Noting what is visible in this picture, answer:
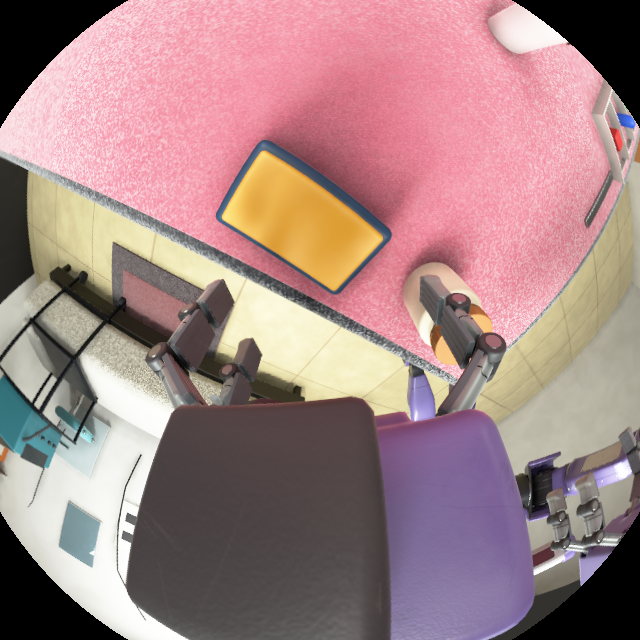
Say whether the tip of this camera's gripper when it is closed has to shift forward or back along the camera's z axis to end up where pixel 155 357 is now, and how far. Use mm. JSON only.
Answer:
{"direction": "back", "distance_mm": 71}

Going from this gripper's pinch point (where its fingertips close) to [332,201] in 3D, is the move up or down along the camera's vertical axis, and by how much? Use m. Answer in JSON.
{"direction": "up", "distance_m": 0.085}

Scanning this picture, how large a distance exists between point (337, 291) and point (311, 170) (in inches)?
4.71

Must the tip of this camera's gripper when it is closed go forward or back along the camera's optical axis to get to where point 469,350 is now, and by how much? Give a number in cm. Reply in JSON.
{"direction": "back", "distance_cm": 6.5}

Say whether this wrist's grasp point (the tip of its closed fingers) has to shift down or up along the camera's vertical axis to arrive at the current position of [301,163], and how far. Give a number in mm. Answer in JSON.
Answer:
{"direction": "up", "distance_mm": 118}

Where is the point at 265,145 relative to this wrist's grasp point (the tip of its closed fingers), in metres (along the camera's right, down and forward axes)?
(-0.050, -0.131, -0.013)

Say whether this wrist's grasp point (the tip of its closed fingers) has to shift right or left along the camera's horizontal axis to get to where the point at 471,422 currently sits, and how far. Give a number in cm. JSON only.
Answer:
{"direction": "right", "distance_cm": 2.5}

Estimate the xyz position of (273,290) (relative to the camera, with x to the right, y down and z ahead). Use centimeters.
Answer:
(-5.8, -3.7, 27.6)

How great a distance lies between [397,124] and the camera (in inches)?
5.83

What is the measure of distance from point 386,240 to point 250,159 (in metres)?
0.141

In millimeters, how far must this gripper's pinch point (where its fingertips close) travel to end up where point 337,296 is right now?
119

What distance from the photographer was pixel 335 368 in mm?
1538

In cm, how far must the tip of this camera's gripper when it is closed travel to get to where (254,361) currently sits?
7.2

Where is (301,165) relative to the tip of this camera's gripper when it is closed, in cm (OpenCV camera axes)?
(-2.1, -11.5, 0.0)

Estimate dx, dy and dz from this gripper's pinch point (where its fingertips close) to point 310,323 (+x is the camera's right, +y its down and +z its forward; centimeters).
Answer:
(-6.1, 3.1, 114.4)

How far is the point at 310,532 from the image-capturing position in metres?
0.013

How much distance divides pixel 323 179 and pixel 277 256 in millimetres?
83

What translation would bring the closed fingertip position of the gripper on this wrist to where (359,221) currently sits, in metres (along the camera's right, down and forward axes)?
(0.027, -0.072, 0.021)

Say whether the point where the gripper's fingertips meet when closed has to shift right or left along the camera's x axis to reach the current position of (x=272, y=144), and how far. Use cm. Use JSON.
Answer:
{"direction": "left", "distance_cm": 4.5}

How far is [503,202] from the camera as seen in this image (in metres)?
0.180
